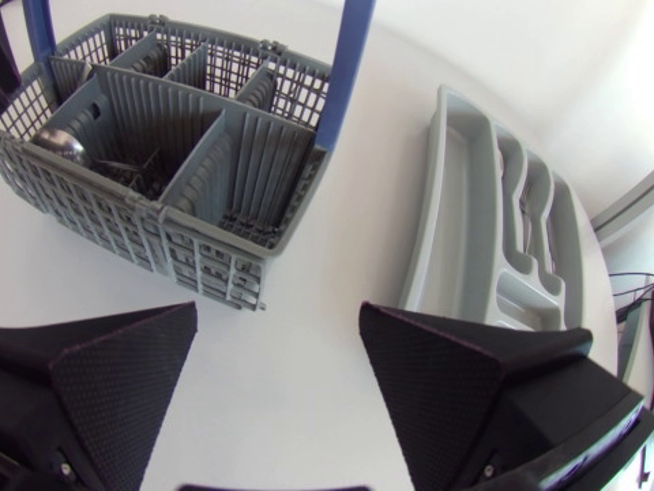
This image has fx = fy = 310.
<question>depth check: the organizer at (431, 205) beyond the spot at pixel (303, 367)?
A) No B) Yes</question>
<answer>B</answer>
<question>closer to camera: the spot at pixel (297, 475) or the spoon at (63, 143)?
A) the spoon at (63, 143) B) the spot at pixel (297, 475)</question>
<answer>A</answer>
<question>what is distance of the basket at (131, 224) to the camera
A) 69 mm B) 127 mm C) 37 mm</question>
<answer>B</answer>
<question>What's the depth of the spot at pixel (398, 345) in this frame?
A) 47 mm B) 89 mm C) 13 mm D) 25 mm</question>
<answer>B</answer>
<question>depth from camera for the spot at pixel (278, 482)
A) 362 mm B) 176 mm C) 748 mm D) 85 mm</question>
<answer>B</answer>
<question>hey which is further back, the spot at pixel (303, 317) or the spot at pixel (353, 145)
A) the spot at pixel (353, 145) B) the spot at pixel (303, 317)</question>
<answer>A</answer>
<question>Give me the range from the camera to the spot at pixel (165, 33).
A) 185 mm B) 88 mm C) 390 mm D) 42 mm</question>
<answer>A</answer>
<question>If you stretched a string from the basket at (131, 224) straight to the spoon at (63, 143), how long would it be?
A) 20 mm B) 69 mm C) 46 mm D) 31 mm</question>
<answer>B</answer>
